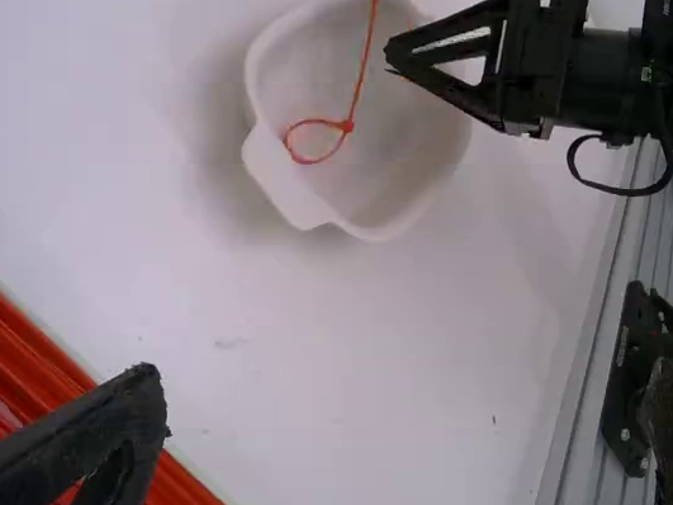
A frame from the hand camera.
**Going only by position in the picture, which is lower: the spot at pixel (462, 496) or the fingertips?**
the spot at pixel (462, 496)

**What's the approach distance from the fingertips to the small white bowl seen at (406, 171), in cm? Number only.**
27.9

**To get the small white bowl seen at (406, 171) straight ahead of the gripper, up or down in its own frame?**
down

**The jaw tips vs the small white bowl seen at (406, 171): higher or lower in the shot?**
lower

